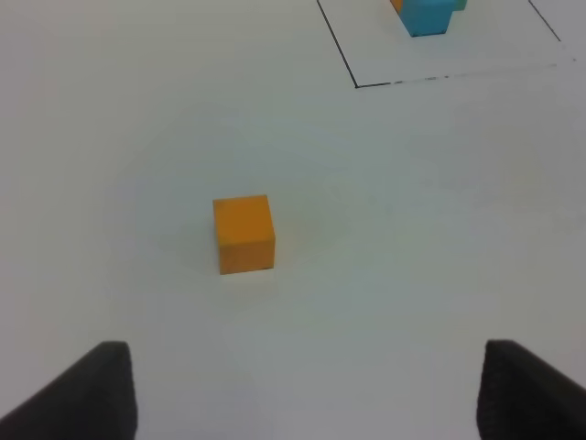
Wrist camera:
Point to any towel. The camera can't see the towel from here.
